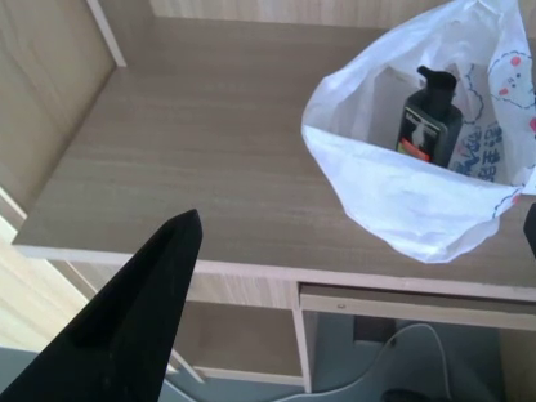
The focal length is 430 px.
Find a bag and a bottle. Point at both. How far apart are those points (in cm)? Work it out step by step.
Bag: at (429, 206), depth ≈ 42.4 cm
Bottle: at (432, 116), depth ≈ 45.5 cm
Offset across the image ≈ 9.9 cm
Depth offset = 45.5 − 42.4 = 3.1 cm
Total distance = √(offset across the image² + depth offset²) = √(9.9² + 3.1²) = 10.4 cm
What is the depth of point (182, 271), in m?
0.117
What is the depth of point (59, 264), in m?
0.609
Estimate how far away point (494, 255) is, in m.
0.480
